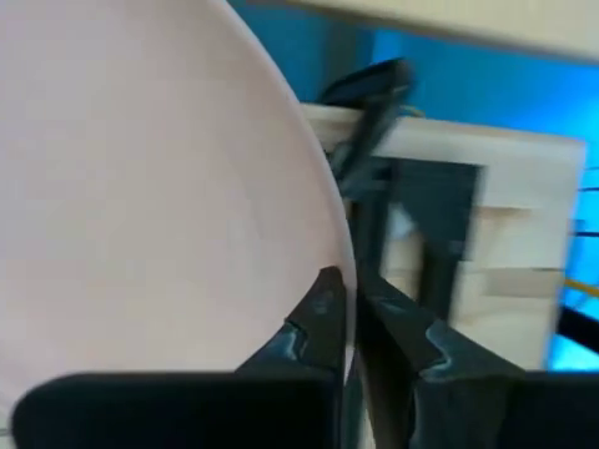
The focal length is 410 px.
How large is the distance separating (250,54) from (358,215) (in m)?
0.16

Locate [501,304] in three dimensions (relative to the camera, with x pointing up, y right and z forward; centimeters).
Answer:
(-6.1, 15.4, 30.6)

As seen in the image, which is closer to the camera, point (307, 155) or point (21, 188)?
point (307, 155)

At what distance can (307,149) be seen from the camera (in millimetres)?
106

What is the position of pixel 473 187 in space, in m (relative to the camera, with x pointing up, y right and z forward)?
(0.024, 0.114, 0.262)

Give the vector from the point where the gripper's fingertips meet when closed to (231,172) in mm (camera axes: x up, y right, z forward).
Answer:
(34, -32, 15)

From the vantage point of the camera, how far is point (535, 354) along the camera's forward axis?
0.33m

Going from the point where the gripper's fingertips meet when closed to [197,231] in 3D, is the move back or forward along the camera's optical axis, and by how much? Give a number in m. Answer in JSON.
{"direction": "forward", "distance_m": 0.028}

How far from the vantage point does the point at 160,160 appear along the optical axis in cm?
13.1

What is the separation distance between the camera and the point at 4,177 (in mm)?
143

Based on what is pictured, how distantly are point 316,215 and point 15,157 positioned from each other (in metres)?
0.11

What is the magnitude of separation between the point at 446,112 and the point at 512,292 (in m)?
0.15

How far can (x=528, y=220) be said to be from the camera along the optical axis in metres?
0.30

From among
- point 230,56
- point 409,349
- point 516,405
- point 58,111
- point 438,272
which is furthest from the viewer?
point 438,272

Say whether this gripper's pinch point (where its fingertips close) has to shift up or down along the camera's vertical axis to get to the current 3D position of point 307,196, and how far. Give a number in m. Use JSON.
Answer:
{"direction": "up", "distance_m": 0.026}

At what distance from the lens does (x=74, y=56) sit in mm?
121

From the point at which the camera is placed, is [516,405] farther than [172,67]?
No

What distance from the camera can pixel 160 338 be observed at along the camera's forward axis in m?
0.15

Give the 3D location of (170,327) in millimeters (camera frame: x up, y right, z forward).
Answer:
(-38, -48, 151)

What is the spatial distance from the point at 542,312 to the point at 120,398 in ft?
1.19

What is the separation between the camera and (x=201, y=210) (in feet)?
0.44

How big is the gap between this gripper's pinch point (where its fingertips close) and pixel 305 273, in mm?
17

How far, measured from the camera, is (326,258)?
0.381 ft

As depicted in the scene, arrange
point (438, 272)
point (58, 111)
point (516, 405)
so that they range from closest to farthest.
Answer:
point (516, 405), point (58, 111), point (438, 272)

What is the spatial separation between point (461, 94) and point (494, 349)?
0.641ft

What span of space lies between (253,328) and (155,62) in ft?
0.29
